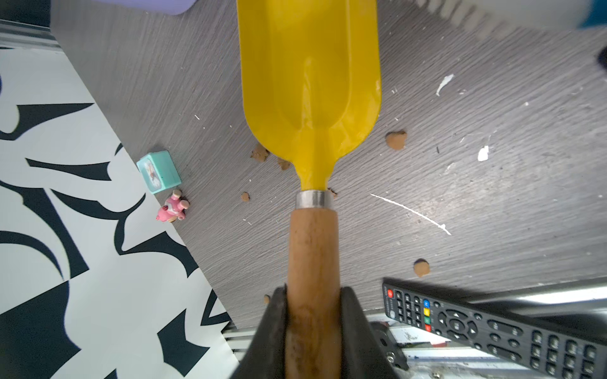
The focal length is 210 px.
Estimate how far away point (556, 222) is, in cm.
15.6
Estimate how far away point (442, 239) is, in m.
0.197
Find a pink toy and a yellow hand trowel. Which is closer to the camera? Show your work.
Pink toy: at (171, 212), depth ≈ 37.7 cm
Yellow hand trowel: at (308, 42), depth ≈ 9.5 cm
Compare the depths: 9.5 < 37.7
Closer: yellow hand trowel
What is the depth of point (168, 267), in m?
0.460
